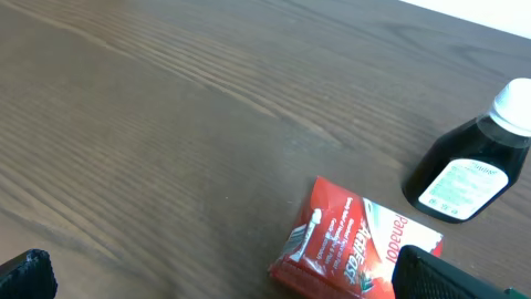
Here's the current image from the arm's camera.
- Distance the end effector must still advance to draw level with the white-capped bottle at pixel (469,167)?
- Estimated 5.1 in.
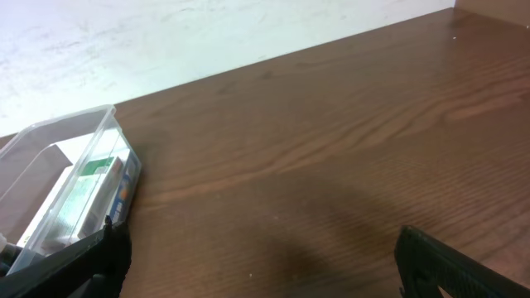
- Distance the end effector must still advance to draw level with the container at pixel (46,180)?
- Estimated 9.5 in.
